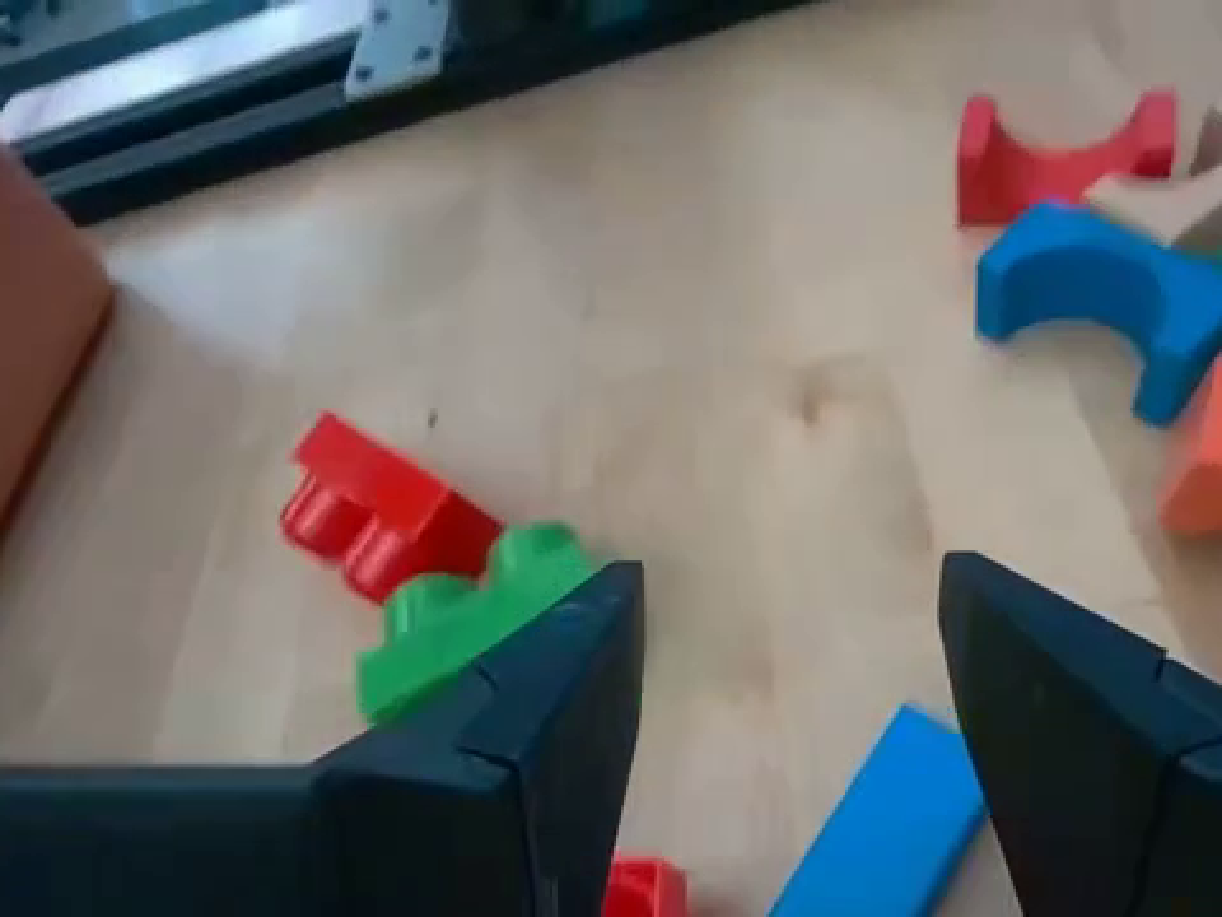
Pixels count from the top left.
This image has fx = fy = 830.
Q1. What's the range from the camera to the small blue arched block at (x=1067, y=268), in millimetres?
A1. About 222 millimetres.

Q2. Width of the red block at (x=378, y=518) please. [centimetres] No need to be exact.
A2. About 4 centimetres.

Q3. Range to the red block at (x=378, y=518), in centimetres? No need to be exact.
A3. About 23 centimetres.

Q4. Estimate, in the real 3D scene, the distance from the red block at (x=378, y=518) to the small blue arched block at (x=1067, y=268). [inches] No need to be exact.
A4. About 8 inches.

